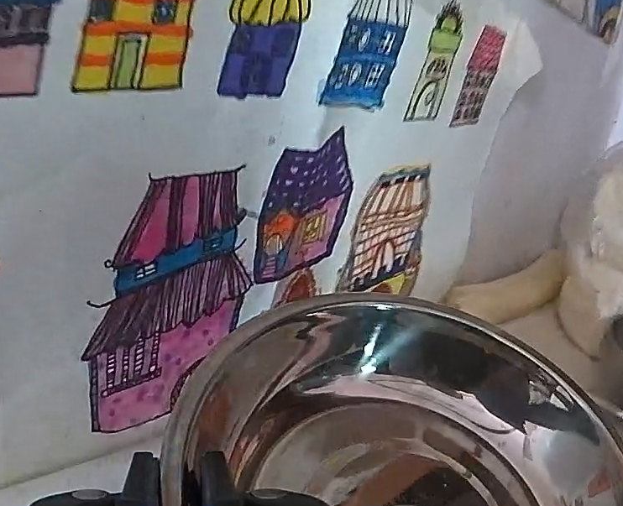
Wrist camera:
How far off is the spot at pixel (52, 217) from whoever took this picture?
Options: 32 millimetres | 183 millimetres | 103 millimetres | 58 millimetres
183 millimetres
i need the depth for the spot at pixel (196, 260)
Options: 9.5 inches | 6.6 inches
9.5 inches
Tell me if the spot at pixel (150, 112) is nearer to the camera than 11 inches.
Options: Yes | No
Yes
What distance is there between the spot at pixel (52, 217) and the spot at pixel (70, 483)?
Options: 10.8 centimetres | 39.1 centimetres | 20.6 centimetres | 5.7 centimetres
10.8 centimetres
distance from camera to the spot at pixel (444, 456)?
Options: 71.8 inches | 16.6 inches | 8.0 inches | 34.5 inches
8.0 inches
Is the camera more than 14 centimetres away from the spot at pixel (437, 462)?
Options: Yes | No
Yes
